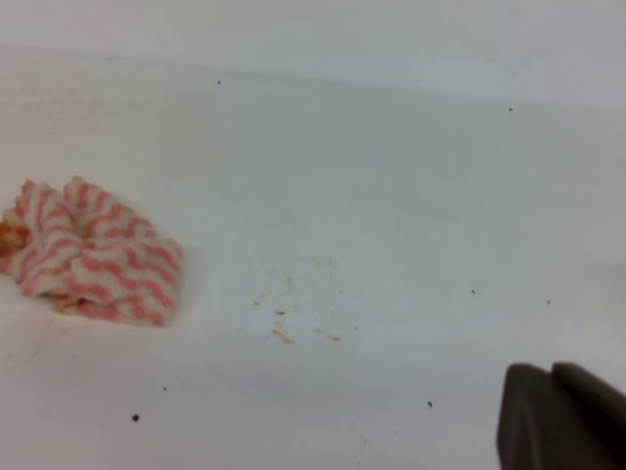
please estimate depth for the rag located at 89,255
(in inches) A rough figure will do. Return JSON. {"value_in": 12}
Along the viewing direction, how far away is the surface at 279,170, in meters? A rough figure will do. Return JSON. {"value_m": 0.48}
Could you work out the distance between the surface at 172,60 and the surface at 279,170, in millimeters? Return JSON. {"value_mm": 226}
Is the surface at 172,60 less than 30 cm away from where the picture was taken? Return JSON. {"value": false}
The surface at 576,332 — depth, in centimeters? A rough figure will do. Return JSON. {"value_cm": 38}
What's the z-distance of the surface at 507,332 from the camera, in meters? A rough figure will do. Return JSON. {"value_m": 0.37}
